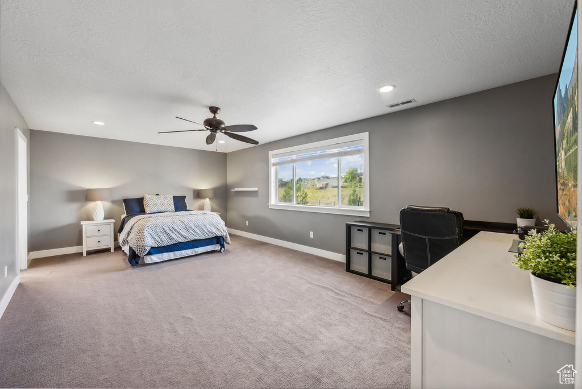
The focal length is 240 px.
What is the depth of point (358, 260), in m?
3.506
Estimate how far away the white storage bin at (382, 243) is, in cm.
325.6
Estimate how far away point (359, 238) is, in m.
3.516
